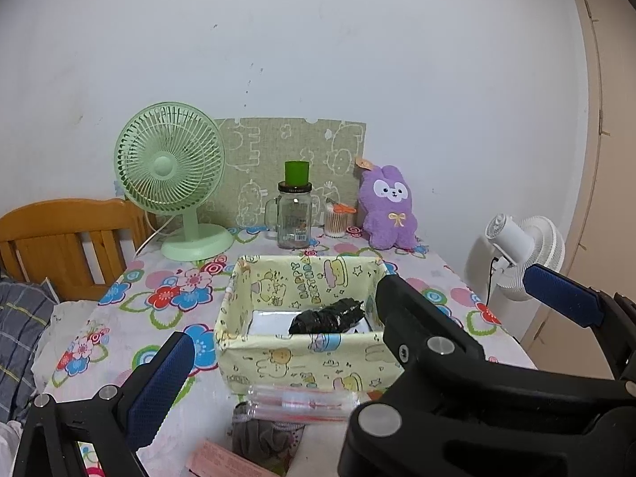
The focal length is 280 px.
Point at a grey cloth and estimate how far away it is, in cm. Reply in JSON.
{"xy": [263, 435], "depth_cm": 20.7}
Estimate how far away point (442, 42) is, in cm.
51.8
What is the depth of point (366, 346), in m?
0.239
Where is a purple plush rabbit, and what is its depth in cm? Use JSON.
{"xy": [388, 207], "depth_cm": 60.8}
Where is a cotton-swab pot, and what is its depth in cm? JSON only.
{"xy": [337, 221], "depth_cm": 65.2}
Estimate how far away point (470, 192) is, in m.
0.742
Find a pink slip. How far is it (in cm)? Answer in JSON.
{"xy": [236, 475], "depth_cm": 17.6}
